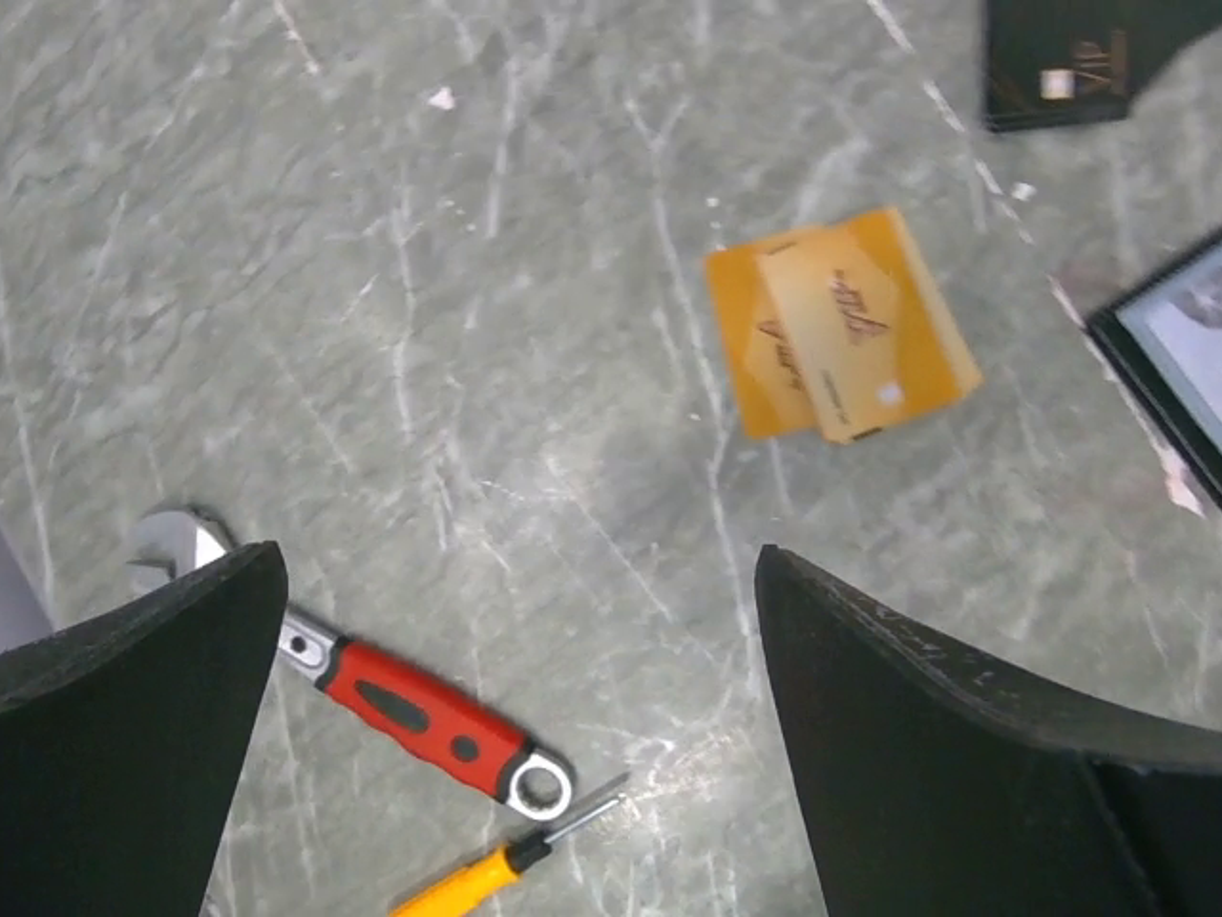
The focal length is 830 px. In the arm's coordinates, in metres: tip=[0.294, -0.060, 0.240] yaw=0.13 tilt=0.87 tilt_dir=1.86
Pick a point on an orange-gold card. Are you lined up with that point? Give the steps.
Orange-gold card: pixel (770, 390)
Spot straight below the gripper: (634, 486)
Error right in the image ≈ 0.060 m
Error up in the image ≈ 0.044 m
Image right, in the arm's axes = (cos(yaw), sin(yaw)) = (cos(0.13), sin(0.13)) = (0.992, 0.130)
Image up, in the arm's axes = (-sin(yaw), cos(yaw)) = (-0.130, 0.992)
Move = error right * image right + error up * image up = 0.060 * (0.992, 0.130) + 0.044 * (-0.130, 0.992) = (0.054, 0.051) m
Target = tip + move = (0.294, -0.060) + (0.054, 0.051) = (0.348, -0.009) m
Distance to move = sqrt(0.054^2 + 0.051^2) = 0.074 m
Lined up (within 0.02 m)? 0.074 >= 0.02, so no
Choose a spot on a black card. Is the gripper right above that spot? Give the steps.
Black card: pixel (1079, 52)
Spot straight below the gripper: (634, 486)
Error right in the image ≈ 0.178 m
Error up in the image ≈ 0.177 m
Image right, in the arm's axes = (cos(yaw), sin(yaw)) = (cos(0.13), sin(0.13)) = (0.992, 0.130)
Image up, in the arm's axes = (-sin(yaw), cos(yaw)) = (-0.130, 0.992)
Move = error right * image right + error up * image up = 0.178 * (0.992, 0.130) + 0.177 * (-0.130, 0.992) = (0.154, 0.199) m
Target = tip + move = (0.294, -0.060) + (0.154, 0.199) = (0.448, 0.139) m
Distance to move = sqrt(0.154^2 + 0.199^2) = 0.252 m
Lined up (within 0.02 m)? 0.252 >= 0.02, so no
